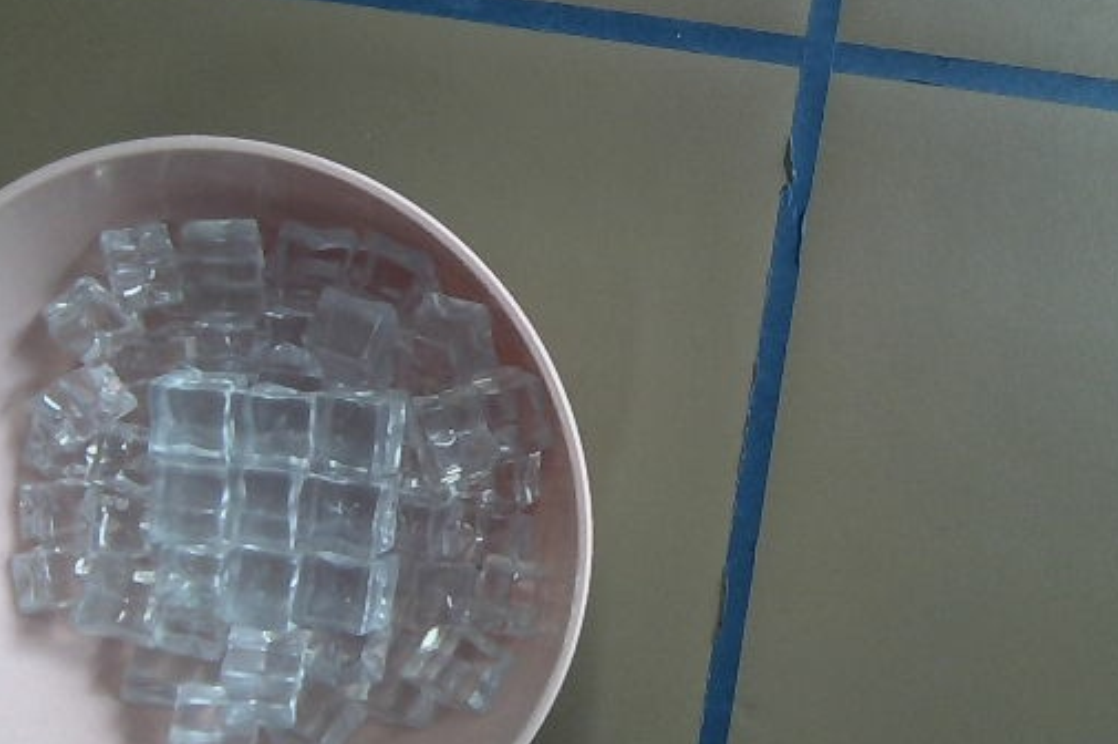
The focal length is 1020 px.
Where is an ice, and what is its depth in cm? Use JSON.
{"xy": [211, 722], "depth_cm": 31.3}
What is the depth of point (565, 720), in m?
0.364
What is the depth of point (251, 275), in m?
0.309
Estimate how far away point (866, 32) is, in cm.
34.6
